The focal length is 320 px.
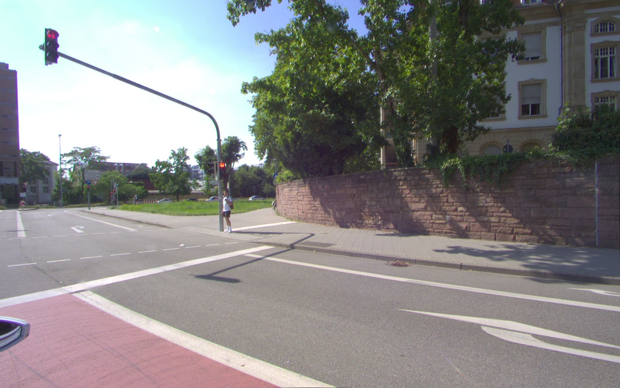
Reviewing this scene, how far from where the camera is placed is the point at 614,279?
18.9 feet

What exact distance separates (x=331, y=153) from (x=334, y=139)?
1181 millimetres

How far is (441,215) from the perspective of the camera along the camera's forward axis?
1081 centimetres

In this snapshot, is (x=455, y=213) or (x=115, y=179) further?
(x=115, y=179)

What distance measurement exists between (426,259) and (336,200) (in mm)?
7491

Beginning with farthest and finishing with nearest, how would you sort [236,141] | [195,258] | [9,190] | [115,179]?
[9,190], [115,179], [236,141], [195,258]

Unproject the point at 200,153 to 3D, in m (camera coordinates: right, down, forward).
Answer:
(-18.59, -7.48, 53.56)

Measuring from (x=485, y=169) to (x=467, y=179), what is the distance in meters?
0.58

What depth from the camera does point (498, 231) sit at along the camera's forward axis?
964 centimetres

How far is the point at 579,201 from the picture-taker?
8.40 meters

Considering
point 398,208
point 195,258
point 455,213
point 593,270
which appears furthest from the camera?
point 398,208

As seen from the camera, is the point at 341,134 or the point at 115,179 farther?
the point at 115,179

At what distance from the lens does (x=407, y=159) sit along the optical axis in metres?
12.6

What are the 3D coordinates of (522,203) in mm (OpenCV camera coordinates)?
(6176, 102, 9208)

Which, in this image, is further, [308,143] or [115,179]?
[115,179]

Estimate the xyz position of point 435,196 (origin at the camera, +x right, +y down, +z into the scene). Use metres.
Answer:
(4.31, -0.13, 10.97)

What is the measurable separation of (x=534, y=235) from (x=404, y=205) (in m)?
4.09

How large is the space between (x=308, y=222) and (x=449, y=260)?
10353 millimetres

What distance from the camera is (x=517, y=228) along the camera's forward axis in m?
9.30

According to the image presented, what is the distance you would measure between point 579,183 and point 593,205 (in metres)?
0.61

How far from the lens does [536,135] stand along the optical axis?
25.8 m

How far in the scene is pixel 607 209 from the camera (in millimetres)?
8050

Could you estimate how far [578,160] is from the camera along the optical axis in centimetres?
825
